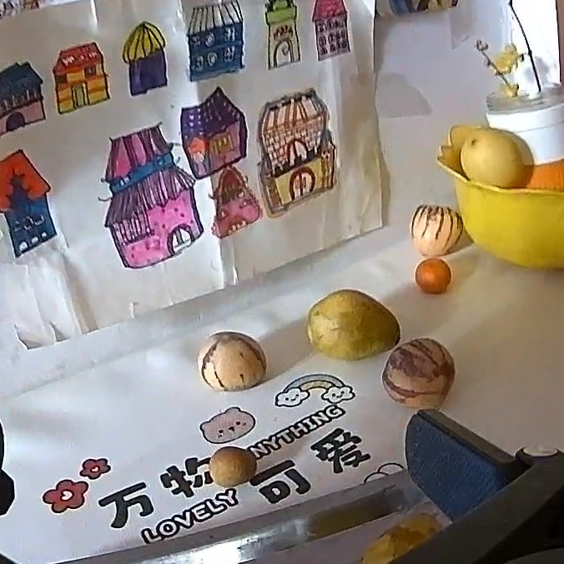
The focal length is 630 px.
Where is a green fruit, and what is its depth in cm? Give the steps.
Location: (347, 324)
Endpoints: (307, 324), (399, 324)
Apparent size = 399 - 307 = 92 px
Physical size ≈ 7.2 cm
Depth = focal length * physical size / apparent size = 630 * 7.2 / 92 = 49.3 cm
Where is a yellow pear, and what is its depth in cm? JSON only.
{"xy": [496, 158], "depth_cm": 47.6}
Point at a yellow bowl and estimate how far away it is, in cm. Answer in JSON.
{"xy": [541, 229], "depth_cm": 48.7}
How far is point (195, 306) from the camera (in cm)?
55.5
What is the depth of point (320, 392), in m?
0.455
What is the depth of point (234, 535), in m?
0.331
